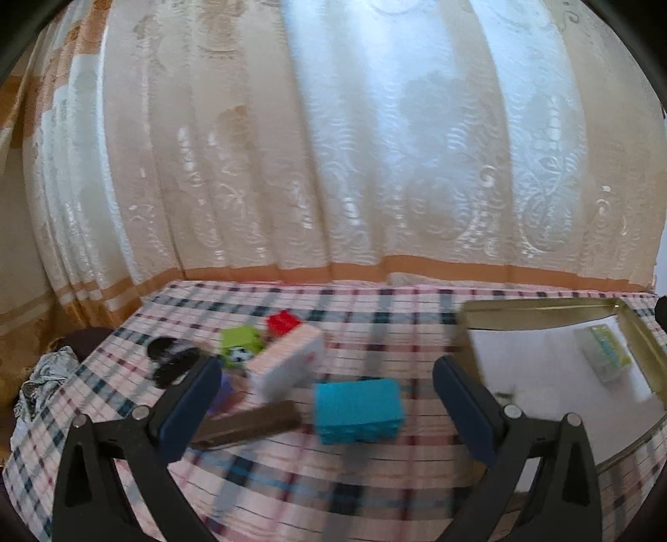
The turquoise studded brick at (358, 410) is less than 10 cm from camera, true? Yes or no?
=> No.
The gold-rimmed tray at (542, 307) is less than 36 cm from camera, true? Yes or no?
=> Yes.
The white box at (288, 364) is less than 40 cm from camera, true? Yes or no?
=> Yes.
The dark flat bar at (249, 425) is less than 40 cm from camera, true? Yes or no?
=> Yes.
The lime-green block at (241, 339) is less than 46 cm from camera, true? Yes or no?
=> Yes.
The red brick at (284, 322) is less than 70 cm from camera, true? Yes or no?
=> Yes.
